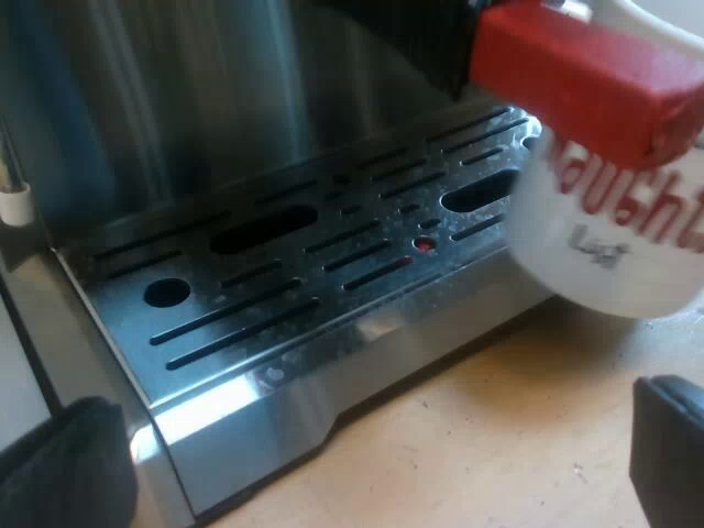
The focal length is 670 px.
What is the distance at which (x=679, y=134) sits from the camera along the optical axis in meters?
0.121

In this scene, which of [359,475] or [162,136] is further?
[162,136]

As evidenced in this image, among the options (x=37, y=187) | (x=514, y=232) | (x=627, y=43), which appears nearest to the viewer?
(x=627, y=43)

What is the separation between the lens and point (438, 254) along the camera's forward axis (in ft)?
0.972

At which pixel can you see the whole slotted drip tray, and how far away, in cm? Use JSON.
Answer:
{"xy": [330, 276], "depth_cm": 28.4}

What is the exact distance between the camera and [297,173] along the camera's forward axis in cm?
34.3

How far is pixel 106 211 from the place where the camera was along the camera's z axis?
30.2cm

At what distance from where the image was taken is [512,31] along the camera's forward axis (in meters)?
0.136

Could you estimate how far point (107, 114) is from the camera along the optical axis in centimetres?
27.7

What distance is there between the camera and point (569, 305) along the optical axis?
1.151ft

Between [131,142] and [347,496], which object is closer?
[347,496]

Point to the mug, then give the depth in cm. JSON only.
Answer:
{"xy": [616, 230], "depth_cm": 21.1}

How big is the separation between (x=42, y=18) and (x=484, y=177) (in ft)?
0.687

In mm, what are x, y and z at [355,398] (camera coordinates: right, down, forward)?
(-2, 48, 271)

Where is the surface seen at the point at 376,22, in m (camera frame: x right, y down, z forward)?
(0.004, -0.064, 0.165)

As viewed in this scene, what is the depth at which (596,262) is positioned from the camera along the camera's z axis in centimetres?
22.2

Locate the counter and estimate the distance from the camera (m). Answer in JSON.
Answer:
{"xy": [495, 429], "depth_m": 0.290}

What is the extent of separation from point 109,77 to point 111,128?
2.2 cm

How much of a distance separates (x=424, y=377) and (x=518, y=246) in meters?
0.089

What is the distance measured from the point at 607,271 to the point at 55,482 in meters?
0.181
